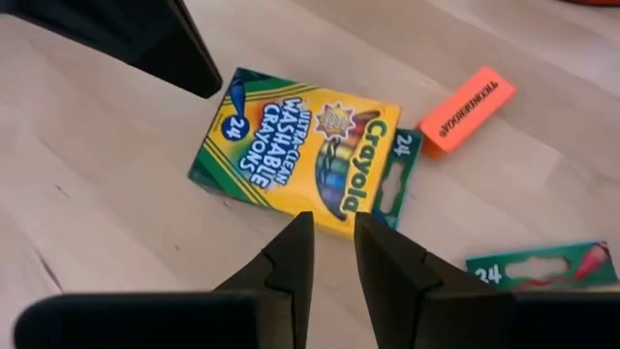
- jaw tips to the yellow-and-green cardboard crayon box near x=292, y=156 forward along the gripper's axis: 0.061 m
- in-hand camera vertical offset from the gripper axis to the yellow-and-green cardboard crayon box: 0.006 m up
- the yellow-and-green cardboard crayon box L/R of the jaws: left
